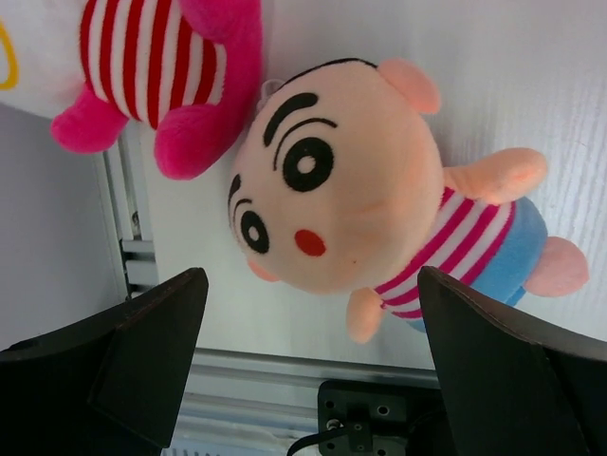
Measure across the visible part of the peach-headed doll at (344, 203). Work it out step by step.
Real span ≈ 14.5 cm
Edges: (232, 231), (541, 155)
Span in the image = √((541 - 232)² + (231 - 155)²) = 318 px
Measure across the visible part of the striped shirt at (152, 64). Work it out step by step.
Real span ≈ 7.5 cm
Edges: (82, 64), (226, 64)
Span in the image = 226 - 82 = 144 px
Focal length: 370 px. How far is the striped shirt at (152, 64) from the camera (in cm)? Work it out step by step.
Depth = focal length × real span / span in the image = 370 × 7.5 / 144 = 19.3 cm
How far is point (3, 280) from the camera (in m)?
0.256
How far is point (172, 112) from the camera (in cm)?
19.2
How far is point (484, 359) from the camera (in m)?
0.091
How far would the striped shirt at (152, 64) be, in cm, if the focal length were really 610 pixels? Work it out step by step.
Depth = focal length × real span / span in the image = 610 × 7.5 / 144 = 31.8 cm
